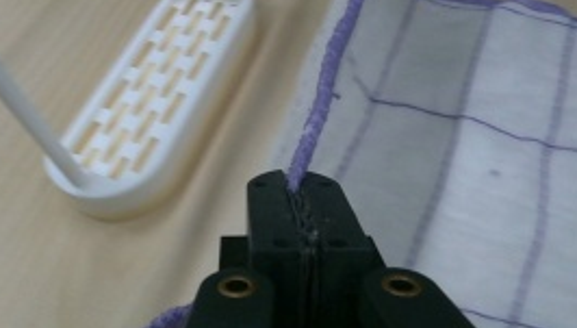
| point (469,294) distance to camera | 7.7in |
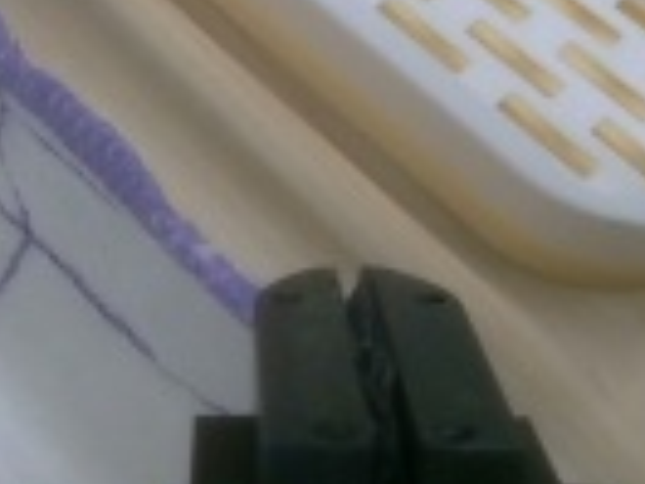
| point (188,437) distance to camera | 7.2in |
